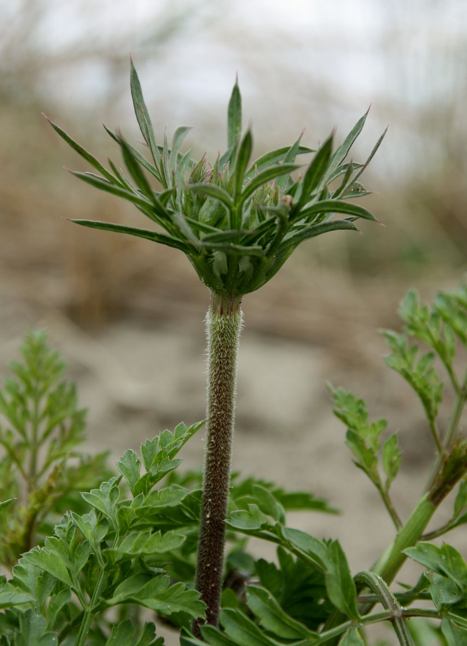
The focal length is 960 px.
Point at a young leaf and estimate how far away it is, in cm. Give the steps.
Pixel: (135, 232)
Endpoints: (71, 219), (191, 248)
Apparent size = √((191 - 71)² + (248 - 219)²) = 123 px
Actual size ≈ 2.8 cm
Depth = focal length · actual size / apparent size = 960 · 2.8 / 123 = 21.9 cm
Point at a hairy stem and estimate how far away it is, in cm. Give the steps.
Pixel: (216, 447)
Endpoints: (198, 636), (226, 295)
Apparent size = √((226 - 198)² + (636 - 295)²) = 342 px
Actual size ≈ 8.4 cm
Depth = focal length · actual size / apparent size = 960 · 8.4 / 342 = 23.6 cm
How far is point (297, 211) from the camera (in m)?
0.21
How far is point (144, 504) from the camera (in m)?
0.23
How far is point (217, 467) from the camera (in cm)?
23.6
